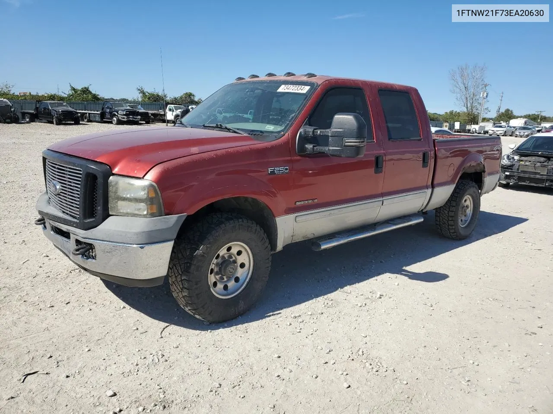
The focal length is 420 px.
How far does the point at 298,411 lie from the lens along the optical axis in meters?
2.50

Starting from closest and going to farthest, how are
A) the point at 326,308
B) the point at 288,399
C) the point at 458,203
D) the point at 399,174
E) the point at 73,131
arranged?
the point at 288,399, the point at 326,308, the point at 399,174, the point at 458,203, the point at 73,131

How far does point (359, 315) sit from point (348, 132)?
1.62 metres

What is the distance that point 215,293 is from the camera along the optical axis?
3.39m

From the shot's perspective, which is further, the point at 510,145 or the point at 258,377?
the point at 510,145

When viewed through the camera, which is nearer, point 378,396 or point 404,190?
point 378,396

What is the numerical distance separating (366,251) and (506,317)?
1907 mm

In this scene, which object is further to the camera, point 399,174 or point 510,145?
point 510,145

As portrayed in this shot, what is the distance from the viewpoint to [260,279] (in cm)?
365

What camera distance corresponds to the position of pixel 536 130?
4869cm

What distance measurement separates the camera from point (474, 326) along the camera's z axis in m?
3.62

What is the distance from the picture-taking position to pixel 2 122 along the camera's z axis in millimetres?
25250

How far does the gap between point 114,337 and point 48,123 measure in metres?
29.1

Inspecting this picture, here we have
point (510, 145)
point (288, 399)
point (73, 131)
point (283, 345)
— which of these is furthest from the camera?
point (73, 131)

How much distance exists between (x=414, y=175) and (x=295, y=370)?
300cm

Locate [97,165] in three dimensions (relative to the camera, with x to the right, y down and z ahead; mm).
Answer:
(-1291, -300, 2992)

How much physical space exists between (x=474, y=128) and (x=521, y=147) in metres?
48.3

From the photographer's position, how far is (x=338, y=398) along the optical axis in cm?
262

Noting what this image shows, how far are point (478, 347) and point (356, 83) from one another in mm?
2811

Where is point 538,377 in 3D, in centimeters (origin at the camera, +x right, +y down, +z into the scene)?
(185, 120, 292)

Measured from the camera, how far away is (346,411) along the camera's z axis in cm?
252

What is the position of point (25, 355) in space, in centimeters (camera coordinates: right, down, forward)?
(-175, 104, 290)

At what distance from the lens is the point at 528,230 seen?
6.85 meters
